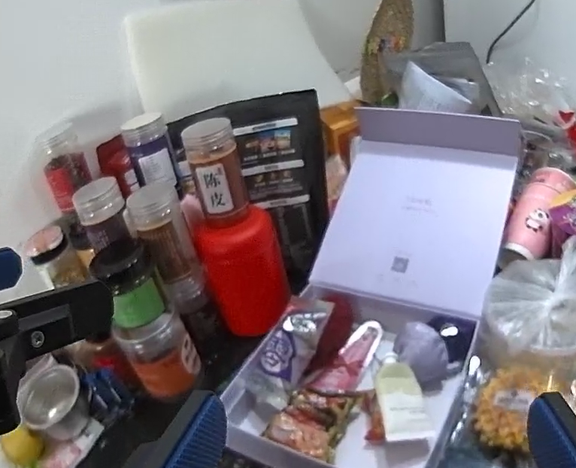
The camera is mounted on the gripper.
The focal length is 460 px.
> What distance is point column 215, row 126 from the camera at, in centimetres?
50.7
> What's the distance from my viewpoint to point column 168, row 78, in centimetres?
63.7
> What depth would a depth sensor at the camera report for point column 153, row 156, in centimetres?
55.3
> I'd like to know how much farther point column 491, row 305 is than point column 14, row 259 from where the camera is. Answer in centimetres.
24.8
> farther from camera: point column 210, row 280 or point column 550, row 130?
point column 550, row 130
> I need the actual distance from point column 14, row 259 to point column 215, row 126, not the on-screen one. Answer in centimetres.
34.3
